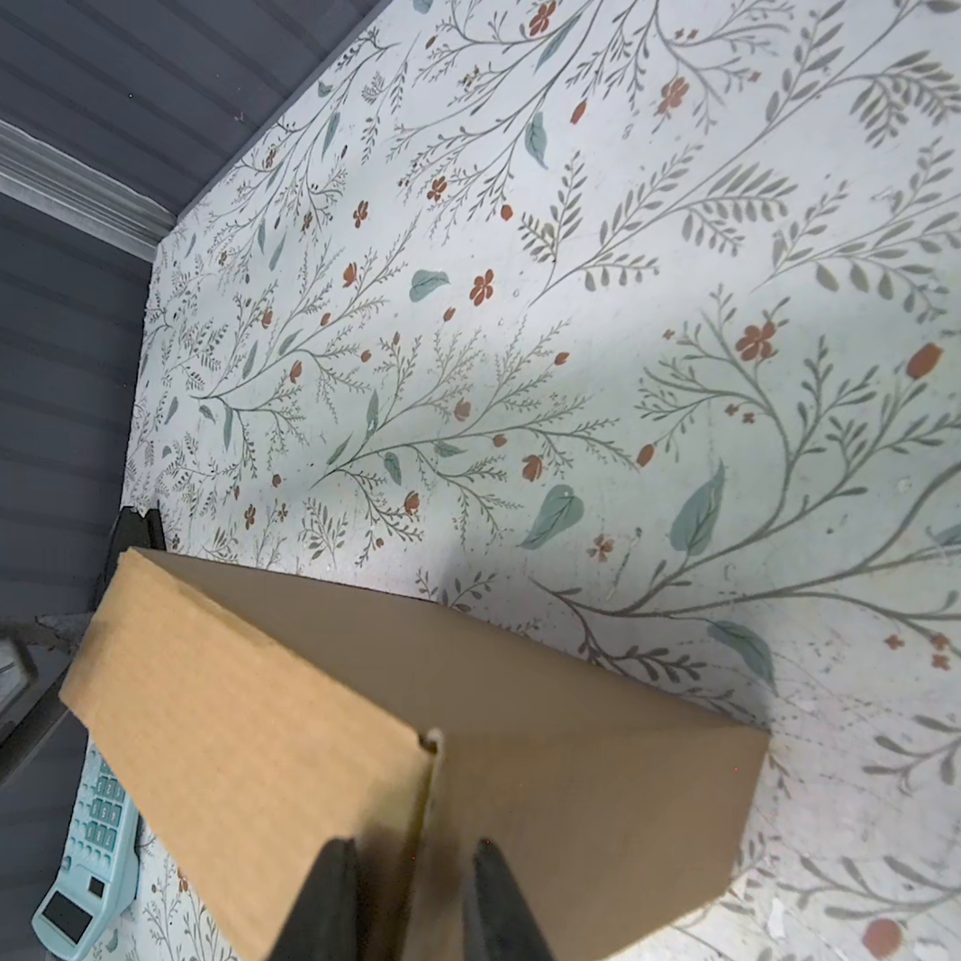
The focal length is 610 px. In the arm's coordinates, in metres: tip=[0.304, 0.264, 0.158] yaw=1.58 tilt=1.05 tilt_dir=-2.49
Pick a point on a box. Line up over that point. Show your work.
Box: pixel (296, 711)
Spot straight below the gripper: (574, 834)
Gap right in the image ~ -0.024 m
Gap up in the image ~ 0.023 m
Image right, in the arm's axes = (cos(yaw), sin(yaw)) = (cos(1.58), sin(1.58)) = (-0.009, 1.000)
Image up, in the arm's axes = (-sin(yaw), cos(yaw)) = (-1.000, -0.009)
Move = gap right * image right + gap up * image up = -0.024 * (-0.009, 1.000) + 0.023 * (-1.000, -0.009) = (-0.023, -0.024) m
Goal = tip + move = (0.304, 0.264) + (-0.023, -0.024) = (0.281, 0.240) m
Distance to move = sqrt((-0.023)**2 + (-0.024)**2) = 0.033 m
Lined up before moving (within 0.02 m)? 0.033 >= 0.02, so no
